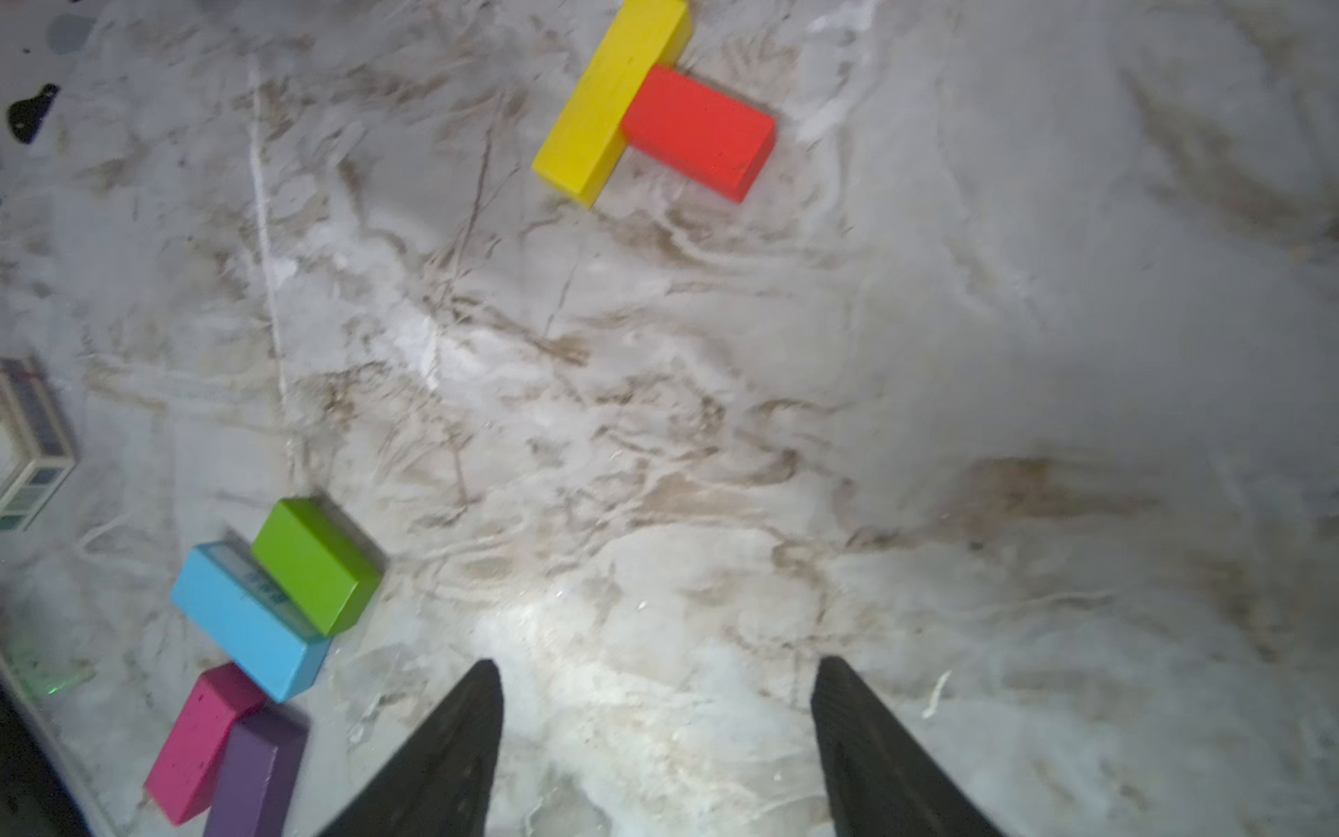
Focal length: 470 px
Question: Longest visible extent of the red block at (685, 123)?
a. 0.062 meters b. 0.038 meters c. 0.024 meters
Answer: a

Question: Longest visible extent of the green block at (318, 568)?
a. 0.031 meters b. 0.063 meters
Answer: b

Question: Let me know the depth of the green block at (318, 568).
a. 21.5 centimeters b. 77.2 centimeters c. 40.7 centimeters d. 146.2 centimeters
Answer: a

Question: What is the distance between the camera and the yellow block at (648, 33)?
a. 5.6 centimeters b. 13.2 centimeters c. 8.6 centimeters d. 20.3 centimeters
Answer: d

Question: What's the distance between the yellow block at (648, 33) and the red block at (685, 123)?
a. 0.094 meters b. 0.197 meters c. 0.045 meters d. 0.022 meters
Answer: c

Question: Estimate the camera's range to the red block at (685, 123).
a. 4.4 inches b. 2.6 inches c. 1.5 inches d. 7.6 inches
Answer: d

